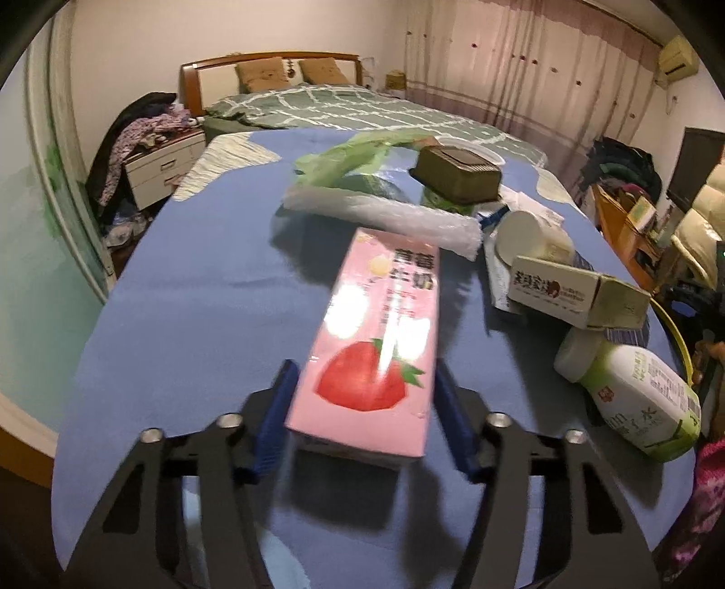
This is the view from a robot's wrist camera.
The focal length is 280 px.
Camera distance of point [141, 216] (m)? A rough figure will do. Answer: That's 1.38 m.
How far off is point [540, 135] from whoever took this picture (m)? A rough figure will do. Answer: 2.03 m.
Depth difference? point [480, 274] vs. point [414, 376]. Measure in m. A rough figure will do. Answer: 0.11 m behind.
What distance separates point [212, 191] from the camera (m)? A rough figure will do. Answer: The camera is 0.27 m from point [212, 191].
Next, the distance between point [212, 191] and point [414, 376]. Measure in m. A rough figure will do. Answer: Approximately 0.29 m.
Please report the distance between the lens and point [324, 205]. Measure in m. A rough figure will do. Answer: It's 0.19 m away.
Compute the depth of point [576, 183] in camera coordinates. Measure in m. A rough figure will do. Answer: 2.02 m or so.
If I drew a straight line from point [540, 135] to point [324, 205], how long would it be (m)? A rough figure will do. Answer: Close to 3.08 m.
